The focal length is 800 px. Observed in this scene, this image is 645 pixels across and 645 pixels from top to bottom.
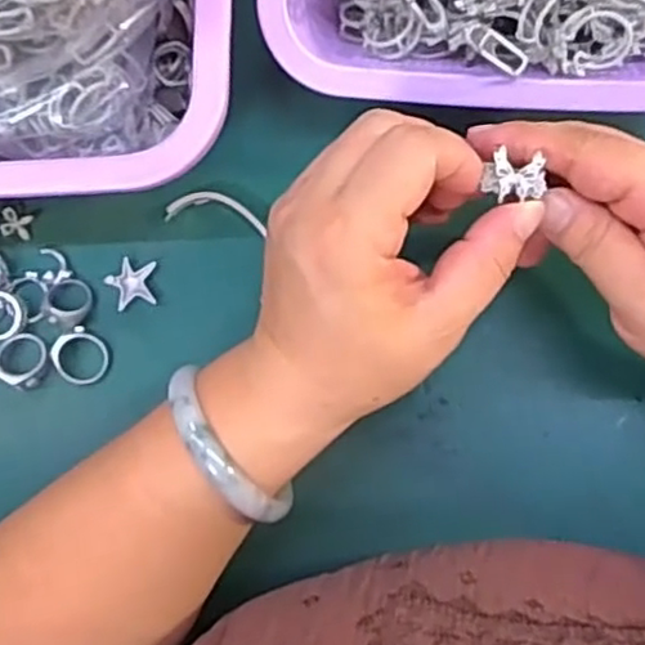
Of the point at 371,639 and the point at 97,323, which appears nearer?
the point at 371,639

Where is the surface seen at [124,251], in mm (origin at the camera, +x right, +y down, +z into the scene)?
(-93, -33, 380)

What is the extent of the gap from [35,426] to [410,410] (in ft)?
0.57

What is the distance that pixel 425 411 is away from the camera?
0.36 meters

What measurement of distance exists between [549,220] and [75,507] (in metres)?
0.20

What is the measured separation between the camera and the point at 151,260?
1.243 ft

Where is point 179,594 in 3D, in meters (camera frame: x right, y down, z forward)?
(-0.054, 0.103, 0.306)

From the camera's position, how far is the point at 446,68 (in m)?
0.34

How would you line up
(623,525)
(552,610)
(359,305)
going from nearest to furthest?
(359,305) → (552,610) → (623,525)

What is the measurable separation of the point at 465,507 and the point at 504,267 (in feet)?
0.42

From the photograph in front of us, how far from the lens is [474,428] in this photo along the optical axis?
1.161 feet

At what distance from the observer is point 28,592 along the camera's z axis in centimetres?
29.0

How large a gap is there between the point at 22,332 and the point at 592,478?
266 millimetres

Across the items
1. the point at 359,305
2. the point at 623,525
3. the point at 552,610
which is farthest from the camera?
the point at 623,525

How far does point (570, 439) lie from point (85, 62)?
0.26 metres

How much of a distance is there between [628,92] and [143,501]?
0.24 m

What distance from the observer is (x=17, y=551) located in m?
0.30

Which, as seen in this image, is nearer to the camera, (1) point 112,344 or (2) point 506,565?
(2) point 506,565

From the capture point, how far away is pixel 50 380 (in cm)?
37.1

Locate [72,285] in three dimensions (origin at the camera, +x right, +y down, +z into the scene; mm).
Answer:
(-117, -17, 379)

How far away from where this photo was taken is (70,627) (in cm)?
28.7

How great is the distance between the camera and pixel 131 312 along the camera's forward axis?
0.37 meters
